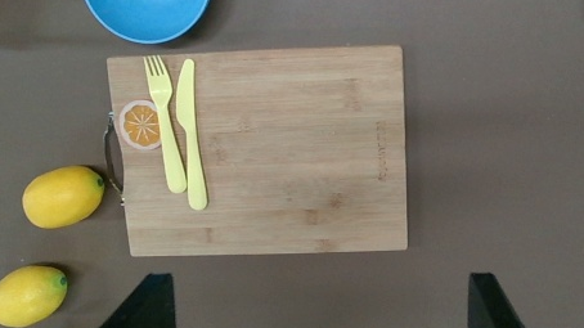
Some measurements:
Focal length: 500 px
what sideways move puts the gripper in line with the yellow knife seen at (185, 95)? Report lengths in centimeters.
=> 17.7 cm to the left.
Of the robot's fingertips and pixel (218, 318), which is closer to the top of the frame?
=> The robot's fingertips.
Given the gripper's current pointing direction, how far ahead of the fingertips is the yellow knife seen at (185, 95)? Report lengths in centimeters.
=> Around 39.3 cm.
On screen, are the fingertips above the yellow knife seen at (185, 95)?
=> No.
